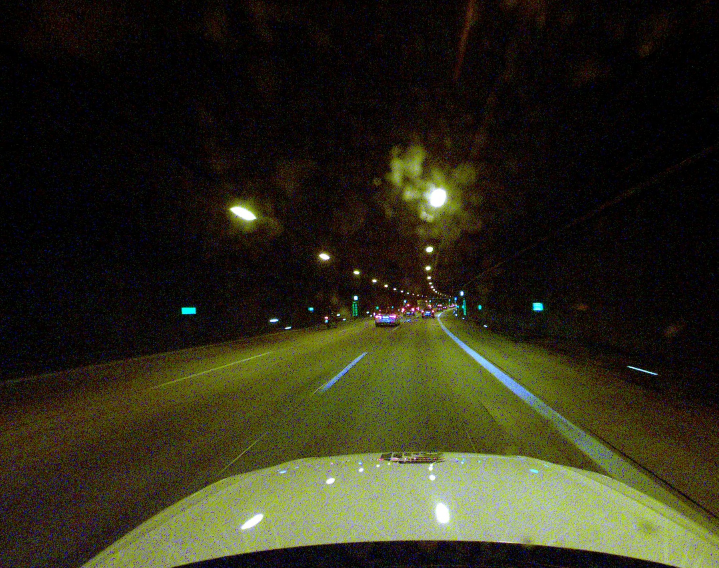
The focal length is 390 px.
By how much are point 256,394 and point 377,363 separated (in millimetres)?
4143

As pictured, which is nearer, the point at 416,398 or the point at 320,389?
the point at 416,398

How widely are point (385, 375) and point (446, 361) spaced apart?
8.43 feet

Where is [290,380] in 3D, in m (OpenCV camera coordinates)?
(-1.40, 2.00, 8.29)

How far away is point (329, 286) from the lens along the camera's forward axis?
4511cm

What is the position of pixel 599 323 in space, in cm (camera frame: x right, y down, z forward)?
(733, 116, 1096)

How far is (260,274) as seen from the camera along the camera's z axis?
27.2 metres

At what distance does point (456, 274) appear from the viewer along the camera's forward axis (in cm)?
4435

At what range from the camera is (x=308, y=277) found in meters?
37.2

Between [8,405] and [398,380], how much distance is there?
659 centimetres

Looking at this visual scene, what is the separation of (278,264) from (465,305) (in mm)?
30800

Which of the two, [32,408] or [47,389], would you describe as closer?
[32,408]

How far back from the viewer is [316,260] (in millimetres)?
27385

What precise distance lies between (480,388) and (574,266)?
8.16 m

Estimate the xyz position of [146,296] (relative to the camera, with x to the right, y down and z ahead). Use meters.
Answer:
(-8.19, 0.52, 16.40)

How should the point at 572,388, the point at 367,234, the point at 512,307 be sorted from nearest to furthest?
the point at 572,388 < the point at 367,234 < the point at 512,307

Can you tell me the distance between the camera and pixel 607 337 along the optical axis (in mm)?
10430

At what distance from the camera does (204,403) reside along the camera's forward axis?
6506mm

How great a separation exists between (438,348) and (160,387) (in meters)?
8.99

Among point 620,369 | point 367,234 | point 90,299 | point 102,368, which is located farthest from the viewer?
point 367,234

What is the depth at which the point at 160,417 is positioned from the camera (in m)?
5.78

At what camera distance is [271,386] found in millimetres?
7737

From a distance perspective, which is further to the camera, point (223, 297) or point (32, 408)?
point (223, 297)
